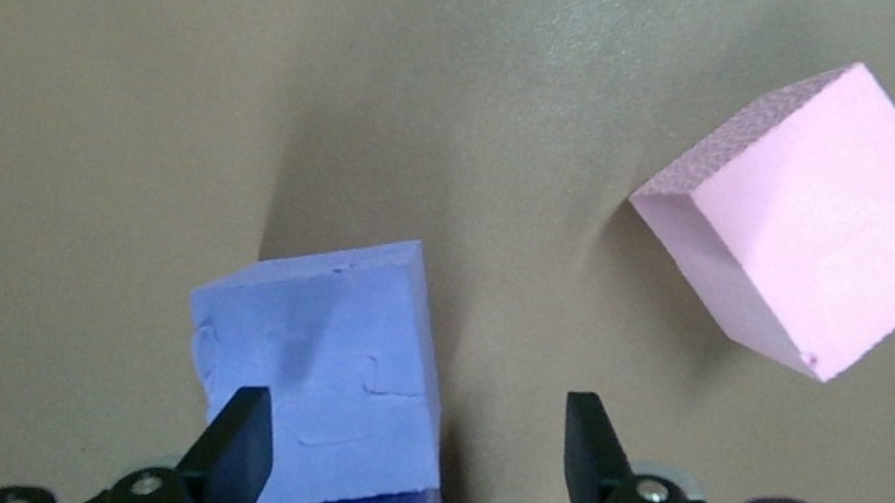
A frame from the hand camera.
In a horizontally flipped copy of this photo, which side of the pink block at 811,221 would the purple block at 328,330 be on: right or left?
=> Right.
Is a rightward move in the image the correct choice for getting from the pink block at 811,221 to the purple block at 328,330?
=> No.
